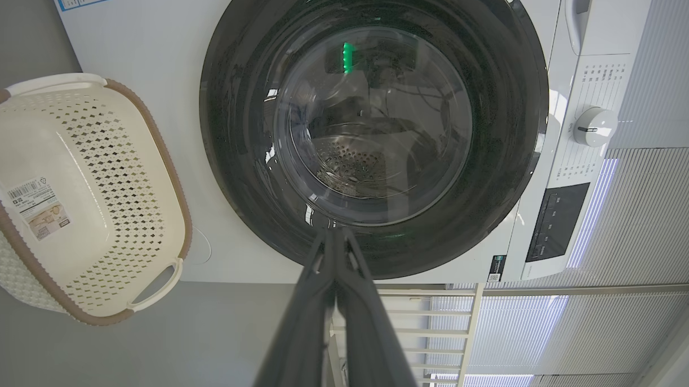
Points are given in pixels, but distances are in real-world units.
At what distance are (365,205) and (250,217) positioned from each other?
0.632ft

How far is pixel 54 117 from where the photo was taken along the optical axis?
35.8 centimetres

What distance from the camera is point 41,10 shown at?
0.356 metres

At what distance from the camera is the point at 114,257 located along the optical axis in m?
0.428

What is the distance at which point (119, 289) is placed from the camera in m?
0.372

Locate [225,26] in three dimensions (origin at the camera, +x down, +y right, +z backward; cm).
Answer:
(-20.7, -14.7, -32.8)

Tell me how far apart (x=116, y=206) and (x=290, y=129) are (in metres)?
0.323

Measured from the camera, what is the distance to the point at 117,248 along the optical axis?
0.444 m

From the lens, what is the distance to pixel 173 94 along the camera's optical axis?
401 millimetres

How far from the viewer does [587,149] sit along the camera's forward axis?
398 mm

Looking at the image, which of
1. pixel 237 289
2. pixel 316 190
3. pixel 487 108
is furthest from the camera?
pixel 237 289

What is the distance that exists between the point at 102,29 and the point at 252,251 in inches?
16.55

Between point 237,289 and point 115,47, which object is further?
point 237,289

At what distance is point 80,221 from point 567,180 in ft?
2.488

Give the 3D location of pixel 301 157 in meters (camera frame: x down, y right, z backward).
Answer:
(-0.060, -0.072, -0.456)

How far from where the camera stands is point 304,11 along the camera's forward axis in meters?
0.324

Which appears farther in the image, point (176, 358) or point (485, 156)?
point (176, 358)

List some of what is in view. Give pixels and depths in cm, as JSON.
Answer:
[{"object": "white knob", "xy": [594, 125], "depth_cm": 36.4}]
